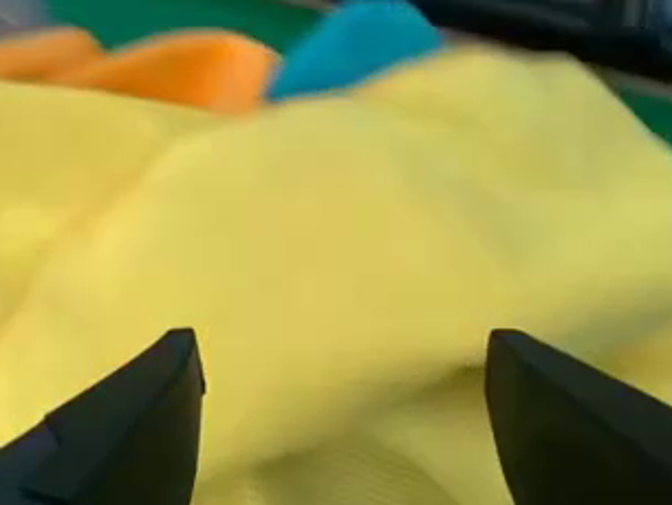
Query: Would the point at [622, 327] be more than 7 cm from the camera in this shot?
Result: yes
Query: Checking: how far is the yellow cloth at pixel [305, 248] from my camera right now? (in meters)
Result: Depth: 0.166 m.
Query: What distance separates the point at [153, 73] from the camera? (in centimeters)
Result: The point at [153, 73] sits about 24.6 cm away.
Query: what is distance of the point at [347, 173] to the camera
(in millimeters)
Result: The camera is 170 mm from the point at [347, 173].
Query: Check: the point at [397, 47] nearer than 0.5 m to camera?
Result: yes
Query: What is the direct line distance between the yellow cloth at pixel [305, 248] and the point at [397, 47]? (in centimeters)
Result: Close to 8.5 cm.
